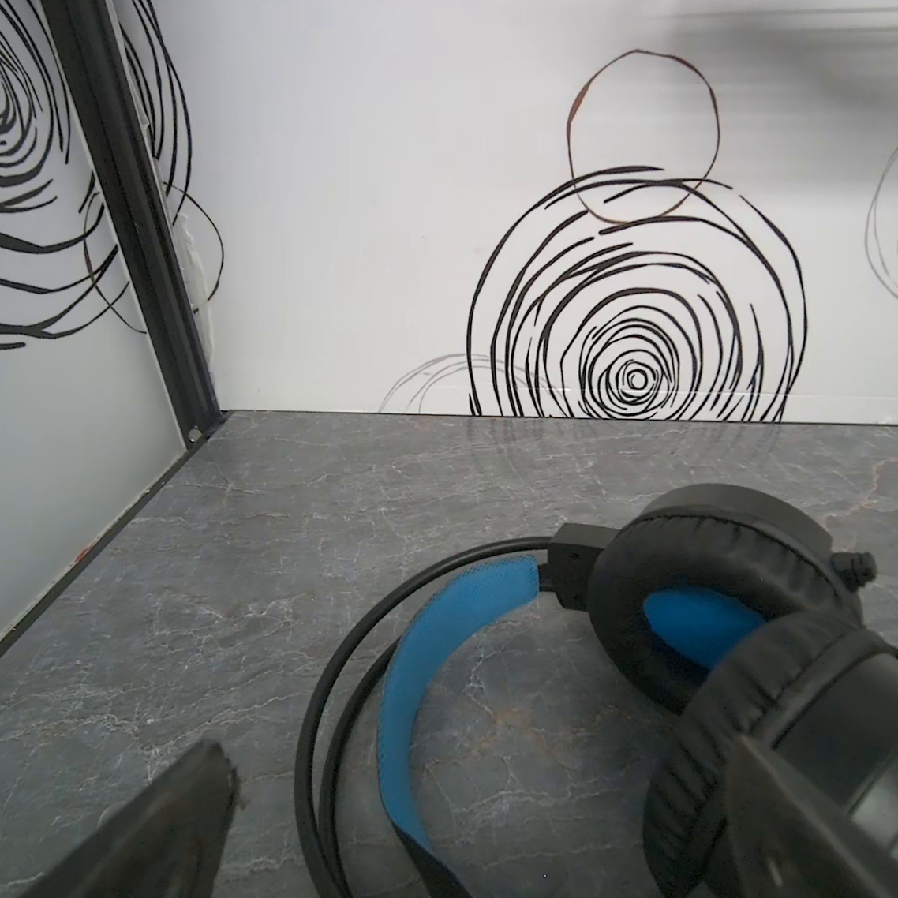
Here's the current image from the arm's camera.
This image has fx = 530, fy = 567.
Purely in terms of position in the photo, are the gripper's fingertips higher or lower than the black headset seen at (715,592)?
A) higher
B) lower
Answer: B)
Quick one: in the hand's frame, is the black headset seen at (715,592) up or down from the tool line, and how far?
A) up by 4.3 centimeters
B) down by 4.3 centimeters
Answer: B)
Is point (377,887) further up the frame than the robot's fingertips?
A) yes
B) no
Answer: B)
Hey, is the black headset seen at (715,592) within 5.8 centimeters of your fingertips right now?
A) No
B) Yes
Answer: A)
